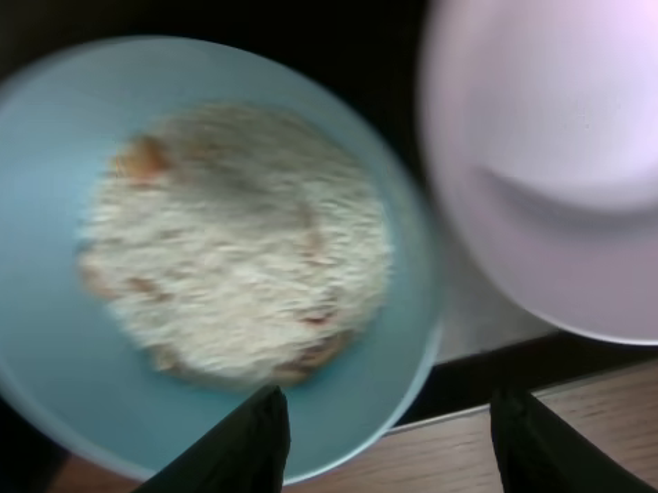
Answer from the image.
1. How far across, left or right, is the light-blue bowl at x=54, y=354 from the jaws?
9.1cm to the left.
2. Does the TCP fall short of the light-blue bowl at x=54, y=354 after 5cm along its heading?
No.
